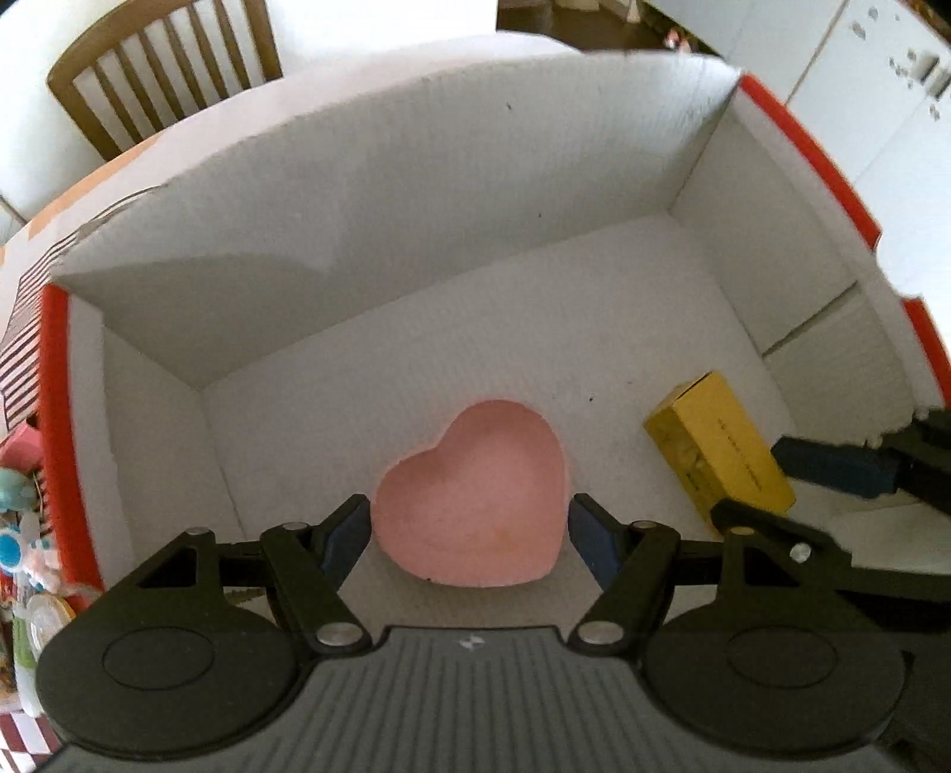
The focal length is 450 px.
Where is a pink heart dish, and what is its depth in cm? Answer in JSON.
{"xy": [476, 506], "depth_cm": 15.5}
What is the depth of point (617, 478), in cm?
17.9
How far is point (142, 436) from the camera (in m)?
0.12
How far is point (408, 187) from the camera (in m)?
0.14
